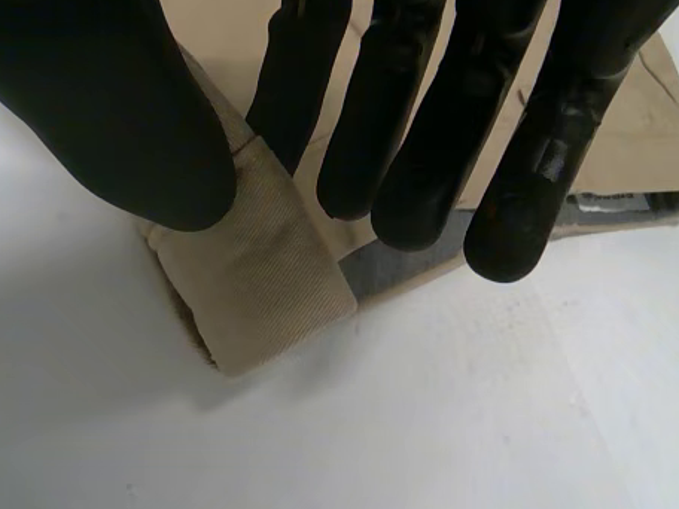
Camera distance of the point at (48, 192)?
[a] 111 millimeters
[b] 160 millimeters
b
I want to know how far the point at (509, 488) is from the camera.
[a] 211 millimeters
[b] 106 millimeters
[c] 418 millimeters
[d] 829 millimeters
a
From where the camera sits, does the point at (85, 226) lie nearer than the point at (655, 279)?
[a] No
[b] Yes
b
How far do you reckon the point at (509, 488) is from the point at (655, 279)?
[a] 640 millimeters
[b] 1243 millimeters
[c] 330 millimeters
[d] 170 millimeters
d
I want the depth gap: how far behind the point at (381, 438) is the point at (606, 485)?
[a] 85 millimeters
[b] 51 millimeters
b
